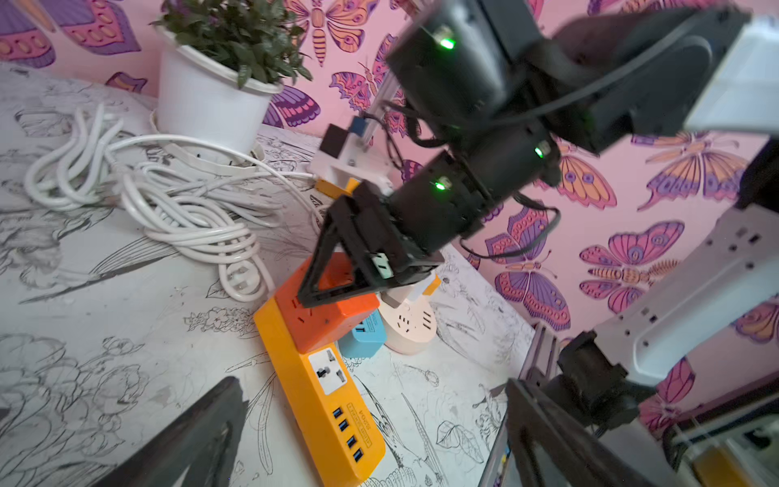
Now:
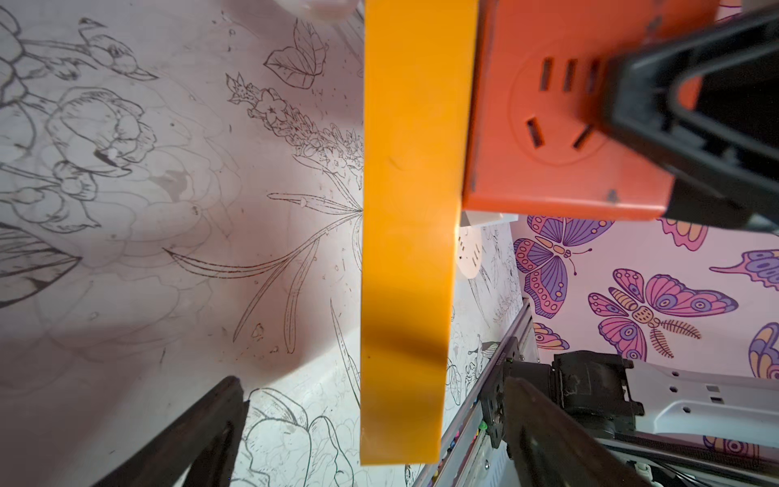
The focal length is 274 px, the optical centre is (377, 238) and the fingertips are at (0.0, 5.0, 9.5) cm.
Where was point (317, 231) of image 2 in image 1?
[269, 376]
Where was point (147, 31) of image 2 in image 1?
[136, 324]
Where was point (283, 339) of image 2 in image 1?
[261, 465]
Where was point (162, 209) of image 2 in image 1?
[158, 414]
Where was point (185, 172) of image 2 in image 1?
[168, 386]
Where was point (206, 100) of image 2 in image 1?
[174, 339]
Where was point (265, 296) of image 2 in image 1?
[238, 439]
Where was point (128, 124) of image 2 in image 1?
[132, 377]
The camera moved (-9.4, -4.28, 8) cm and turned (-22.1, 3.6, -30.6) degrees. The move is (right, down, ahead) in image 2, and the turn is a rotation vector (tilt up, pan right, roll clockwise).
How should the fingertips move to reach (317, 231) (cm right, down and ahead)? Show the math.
Same point in image 1: (269, 376)
Lens distortion: small
Corrected for the turn = (269, 376) rotated by (22.1, -3.6, 30.6) degrees = (231, 194)
Parallax in x = 231 − 317 = -86 px
Pixels from centre = 231 − 377 = -146 px
Depth = (focal length × move right − pixels from centre × move ahead) ÷ parallax = (274 × (-9.4) − (-146) × 8) ÷ (-86) = (-2575.6 − (-1168)) ÷ (-86) = -1407.6 ÷ (-86) = 16.4 cm
Right of the camera = (x − centre x) × depth ÷ focal length = (317 − 377) × 16.4 ÷ 274 = -3.6 cm
Down from the camera = (y − centre y) × depth ÷ focal length = (231 − 238) × 16.4 ÷ 274 = -0.4 cm
Offset = (right, down, depth) − fingertips = (-3.6, -0.4, 16.4) − (0.0, 5.0, 9.5) = (-3.6, -5.4, 6.9) cm
Between the fingers? no
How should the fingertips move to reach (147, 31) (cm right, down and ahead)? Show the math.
Same point in image 1: (136, 324)
Lens distortion: small
Corrected for the turn = (136, 324) rotated by (22.1, -3.6, 30.6) degrees = (109, 69)
Parallax in x = 109 − 147 = -38 px
Pixels from centre = 109 − 377 = -268 px
Depth = (focal length × move right − pixels from centre × move ahead) ÷ parallax = (274 × (-9.4) − (-268) × 8) ÷ (-38) = (-2575.6 − (-2144)) ÷ (-38) = -431.6 ÷ (-38) = 11.4 cm
Right of the camera ≈ -9.6 cm
Down from the camera ≈ -8.1 cm
Offset = (right, down, depth) − fingertips = (-9.6, -8.1, 11.4) − (0.0, 5.0, 9.5) = (-9.6, -13.1, 1.9) cm
Between the fingers? no
